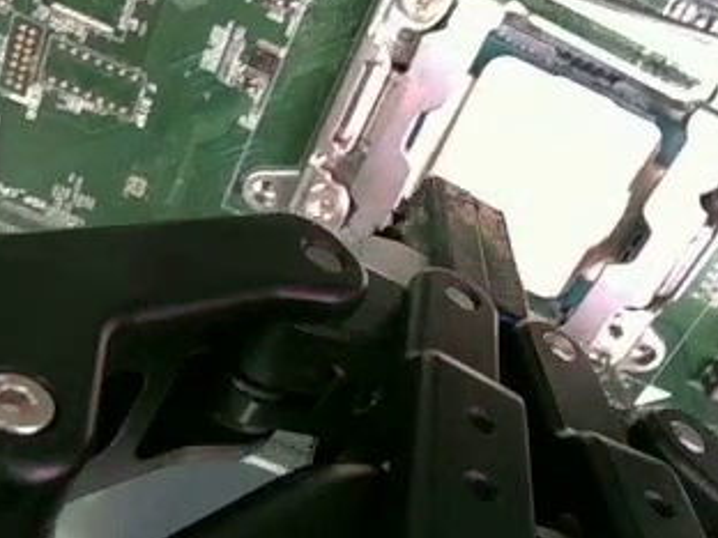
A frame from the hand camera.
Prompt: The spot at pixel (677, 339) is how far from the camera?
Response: 20.9 cm

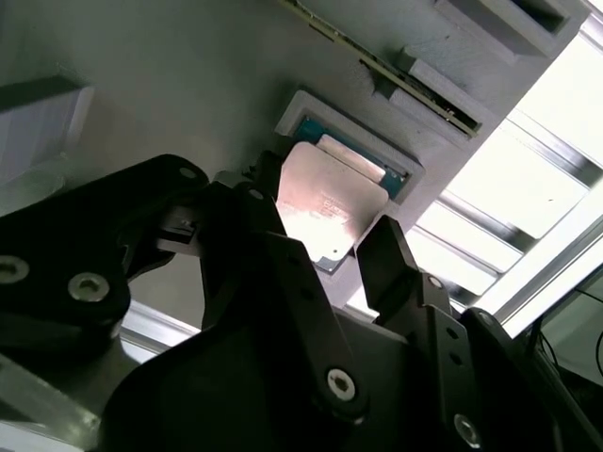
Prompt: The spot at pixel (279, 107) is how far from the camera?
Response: 14.6 cm

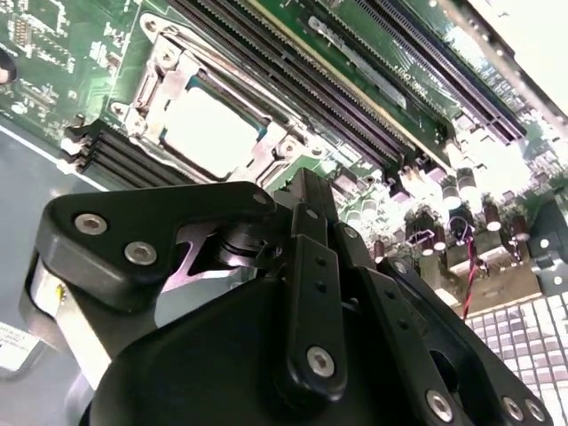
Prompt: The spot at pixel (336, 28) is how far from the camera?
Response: 13.3 cm

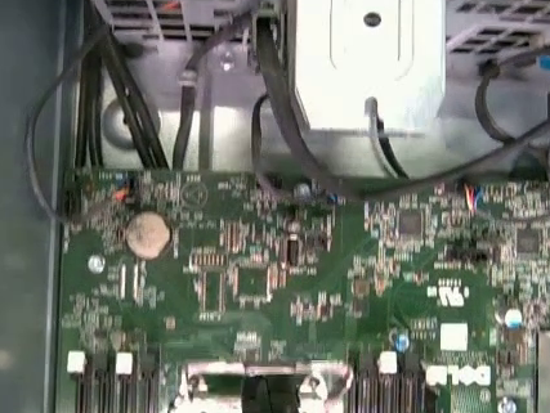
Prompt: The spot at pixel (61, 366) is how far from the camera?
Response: 23.1 cm

